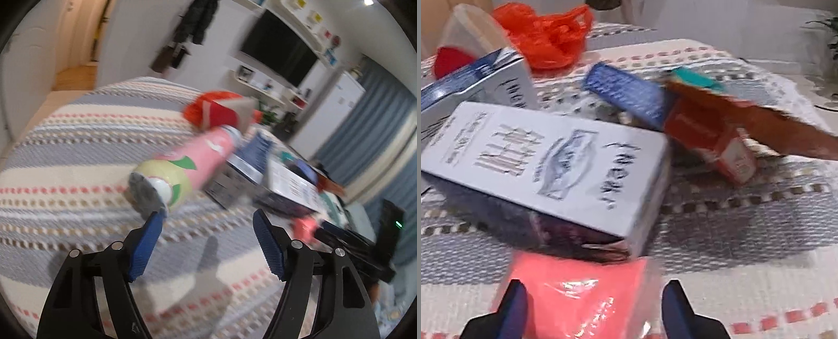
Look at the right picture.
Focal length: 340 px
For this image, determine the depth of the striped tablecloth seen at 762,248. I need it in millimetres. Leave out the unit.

149

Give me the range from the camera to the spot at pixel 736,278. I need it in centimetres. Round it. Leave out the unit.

14

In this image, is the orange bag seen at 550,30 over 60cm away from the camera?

no

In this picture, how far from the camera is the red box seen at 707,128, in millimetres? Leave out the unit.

135

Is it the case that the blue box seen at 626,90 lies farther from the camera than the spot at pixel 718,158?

yes

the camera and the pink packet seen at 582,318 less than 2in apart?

no

